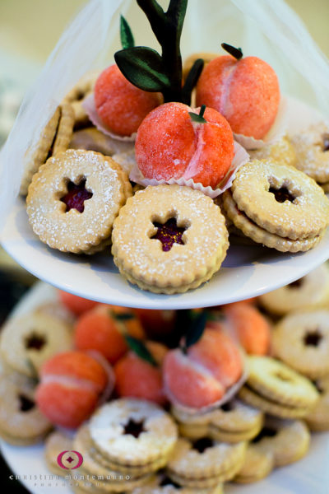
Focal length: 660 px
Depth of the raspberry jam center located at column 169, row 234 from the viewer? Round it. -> Around 0.31 meters.
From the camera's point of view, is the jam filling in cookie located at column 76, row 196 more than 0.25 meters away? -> Yep.
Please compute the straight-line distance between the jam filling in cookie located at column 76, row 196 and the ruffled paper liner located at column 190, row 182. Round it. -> I'd say 0.06 meters.
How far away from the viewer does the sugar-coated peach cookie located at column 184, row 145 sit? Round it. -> 0.31 meters or so.
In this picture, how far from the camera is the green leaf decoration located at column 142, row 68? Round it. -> Depth: 0.30 meters.
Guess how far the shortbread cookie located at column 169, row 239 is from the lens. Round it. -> It's 0.30 meters away.
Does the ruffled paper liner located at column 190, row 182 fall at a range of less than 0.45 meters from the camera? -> Yep.
